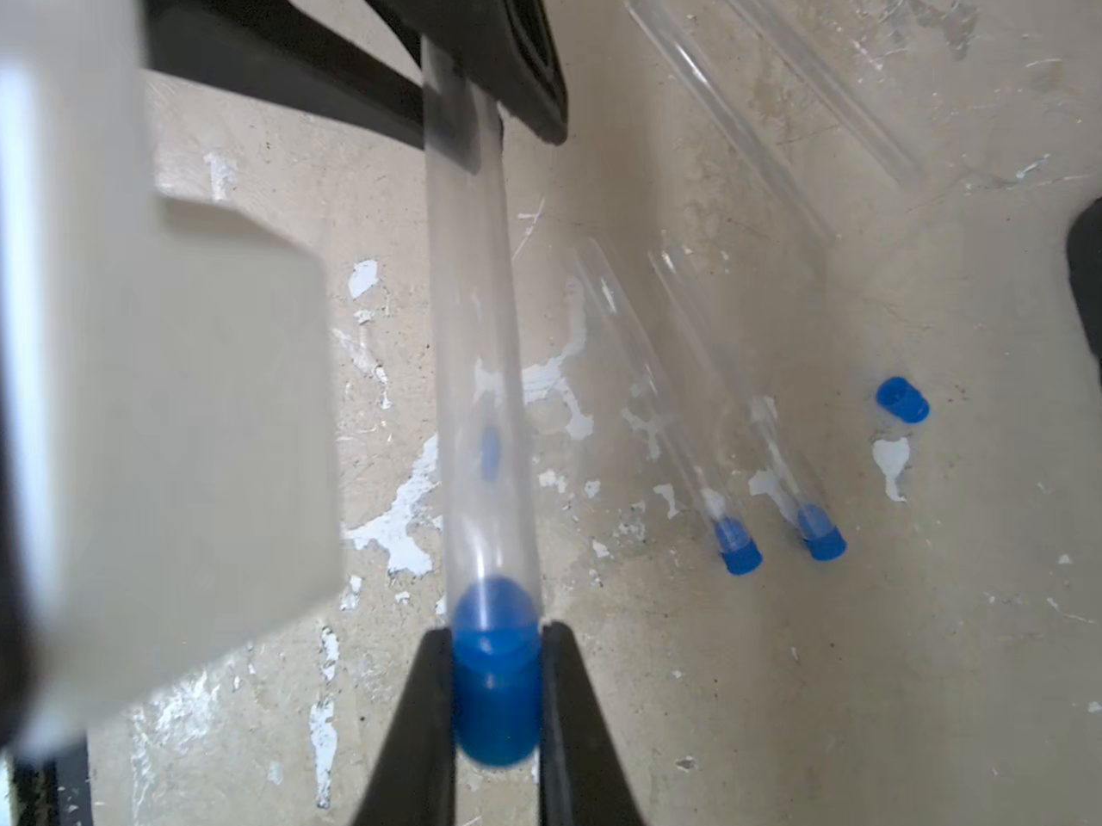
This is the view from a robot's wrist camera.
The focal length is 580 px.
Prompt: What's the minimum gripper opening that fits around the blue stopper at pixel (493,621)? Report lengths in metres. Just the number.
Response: 0.012

